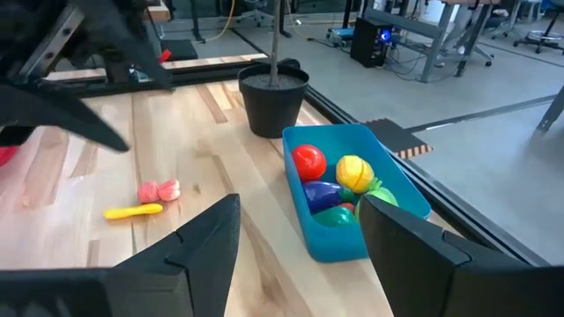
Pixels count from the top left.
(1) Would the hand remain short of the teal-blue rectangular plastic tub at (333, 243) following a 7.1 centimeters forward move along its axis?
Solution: yes
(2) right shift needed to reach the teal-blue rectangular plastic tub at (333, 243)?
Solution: yes
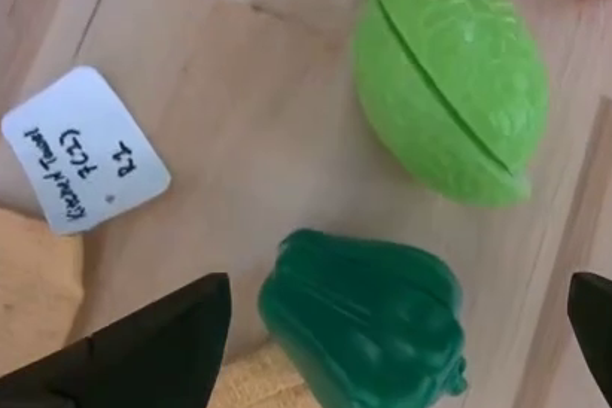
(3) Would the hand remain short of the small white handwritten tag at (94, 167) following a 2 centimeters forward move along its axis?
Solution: yes
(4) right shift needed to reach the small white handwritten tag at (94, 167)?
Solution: no
